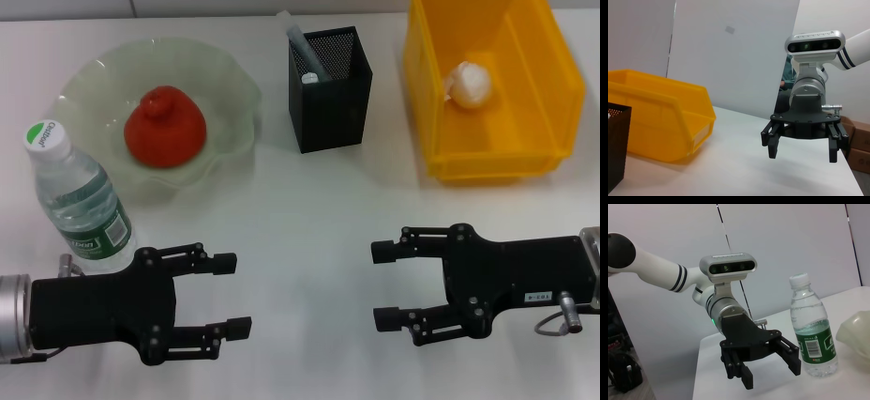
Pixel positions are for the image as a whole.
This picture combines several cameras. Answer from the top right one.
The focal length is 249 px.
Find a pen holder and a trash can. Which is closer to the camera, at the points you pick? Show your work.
Pen holder: pixel (615, 143), depth ≈ 31.4 cm
Trash can: pixel (657, 118), depth ≈ 41.0 cm
Compare the depths: 31.4 < 41.0
Answer: pen holder
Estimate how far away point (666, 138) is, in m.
0.416
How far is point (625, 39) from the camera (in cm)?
65.4
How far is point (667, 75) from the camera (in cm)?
91.6
